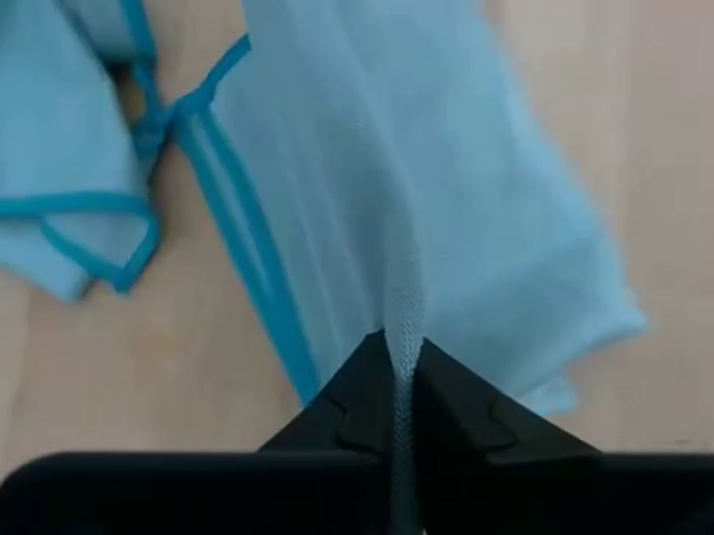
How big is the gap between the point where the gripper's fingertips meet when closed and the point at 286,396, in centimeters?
8.1

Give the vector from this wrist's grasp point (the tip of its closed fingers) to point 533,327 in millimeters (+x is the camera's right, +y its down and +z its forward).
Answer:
(56, 2, 64)

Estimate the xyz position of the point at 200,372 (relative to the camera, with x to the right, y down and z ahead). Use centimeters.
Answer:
(-6.0, 4.0, 18.1)

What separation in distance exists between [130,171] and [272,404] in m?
0.109

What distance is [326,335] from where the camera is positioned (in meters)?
0.180

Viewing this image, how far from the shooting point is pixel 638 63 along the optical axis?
0.598 ft

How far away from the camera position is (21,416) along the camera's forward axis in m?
0.185

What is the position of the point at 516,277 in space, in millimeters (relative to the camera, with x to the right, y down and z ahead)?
(58, 4, 175)

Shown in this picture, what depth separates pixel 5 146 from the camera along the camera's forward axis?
20.0cm

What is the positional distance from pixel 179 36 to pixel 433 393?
0.197m

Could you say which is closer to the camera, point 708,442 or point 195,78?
point 708,442

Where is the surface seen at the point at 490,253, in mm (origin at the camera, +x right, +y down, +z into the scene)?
(49, -5, 177)

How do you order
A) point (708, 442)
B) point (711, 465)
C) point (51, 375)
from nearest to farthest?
point (711, 465)
point (708, 442)
point (51, 375)

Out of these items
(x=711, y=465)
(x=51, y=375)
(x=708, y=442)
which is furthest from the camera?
(x=51, y=375)

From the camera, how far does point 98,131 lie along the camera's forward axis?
194 mm

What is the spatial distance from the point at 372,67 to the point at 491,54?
0.152ft

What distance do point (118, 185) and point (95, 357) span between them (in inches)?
2.72

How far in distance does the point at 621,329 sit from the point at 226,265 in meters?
0.147

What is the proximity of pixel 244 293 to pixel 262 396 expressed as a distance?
40 millimetres

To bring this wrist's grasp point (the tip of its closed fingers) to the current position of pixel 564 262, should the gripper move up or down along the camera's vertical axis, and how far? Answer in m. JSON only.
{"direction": "up", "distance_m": 0.021}

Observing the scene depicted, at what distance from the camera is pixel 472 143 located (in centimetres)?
18.3

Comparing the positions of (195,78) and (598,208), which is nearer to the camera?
(598,208)

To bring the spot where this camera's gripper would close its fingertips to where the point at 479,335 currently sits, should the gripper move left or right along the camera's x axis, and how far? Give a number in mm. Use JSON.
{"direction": "right", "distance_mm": 37}

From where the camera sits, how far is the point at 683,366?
167 mm

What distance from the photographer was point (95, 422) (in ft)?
0.596

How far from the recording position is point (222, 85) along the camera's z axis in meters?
0.202
